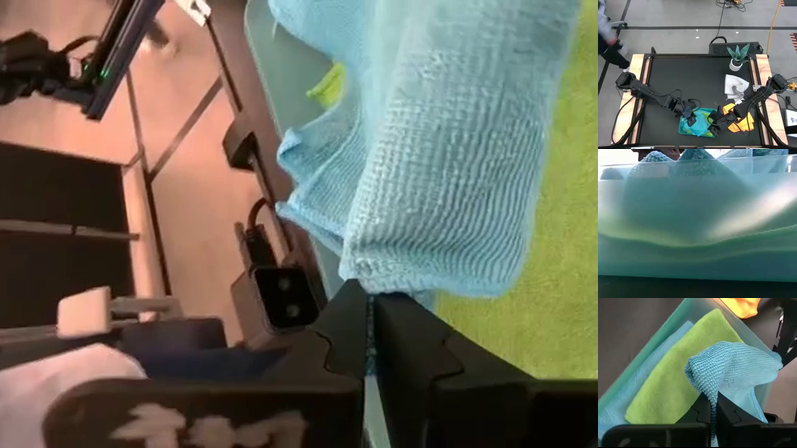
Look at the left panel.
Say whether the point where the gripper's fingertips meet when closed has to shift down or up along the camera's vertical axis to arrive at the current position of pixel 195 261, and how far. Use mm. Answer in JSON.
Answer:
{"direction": "down", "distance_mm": 177}

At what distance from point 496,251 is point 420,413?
54mm

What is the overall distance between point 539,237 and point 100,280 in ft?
8.389

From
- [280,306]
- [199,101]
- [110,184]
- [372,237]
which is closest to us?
[372,237]

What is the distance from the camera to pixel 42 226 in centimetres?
232.3

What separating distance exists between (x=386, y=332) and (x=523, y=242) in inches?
1.89

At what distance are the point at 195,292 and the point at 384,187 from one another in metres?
2.111

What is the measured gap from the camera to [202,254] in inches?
81.94

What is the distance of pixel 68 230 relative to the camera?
2.392 meters

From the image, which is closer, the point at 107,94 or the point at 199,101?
the point at 107,94

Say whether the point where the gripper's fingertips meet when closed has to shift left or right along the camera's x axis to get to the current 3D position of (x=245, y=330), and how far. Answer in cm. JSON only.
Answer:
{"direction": "left", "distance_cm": 4.9}

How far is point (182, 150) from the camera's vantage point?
91.89 inches

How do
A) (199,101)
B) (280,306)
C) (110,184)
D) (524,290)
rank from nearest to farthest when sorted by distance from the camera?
(524,290) < (280,306) < (199,101) < (110,184)

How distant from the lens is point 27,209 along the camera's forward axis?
2.317 m

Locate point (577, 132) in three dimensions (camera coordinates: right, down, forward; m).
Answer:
(0.098, -0.032, 0.135)

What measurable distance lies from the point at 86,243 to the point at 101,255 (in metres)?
0.108

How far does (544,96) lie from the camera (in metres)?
0.096

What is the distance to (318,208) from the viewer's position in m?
0.164

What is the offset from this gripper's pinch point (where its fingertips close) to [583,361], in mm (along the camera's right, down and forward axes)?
(77, 27, 20)

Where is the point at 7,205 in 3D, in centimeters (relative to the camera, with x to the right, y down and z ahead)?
(-156.4, -9.7, 226.4)

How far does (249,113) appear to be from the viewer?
1.097 feet

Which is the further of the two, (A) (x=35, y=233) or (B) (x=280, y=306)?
(A) (x=35, y=233)

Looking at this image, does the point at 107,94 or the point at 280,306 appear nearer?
the point at 280,306

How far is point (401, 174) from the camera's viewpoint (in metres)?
0.098

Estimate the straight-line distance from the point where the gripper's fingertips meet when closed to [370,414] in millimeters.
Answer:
75

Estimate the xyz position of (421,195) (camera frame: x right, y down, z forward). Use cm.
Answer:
(3.0, -0.7, 9.7)

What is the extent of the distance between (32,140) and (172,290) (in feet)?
7.499
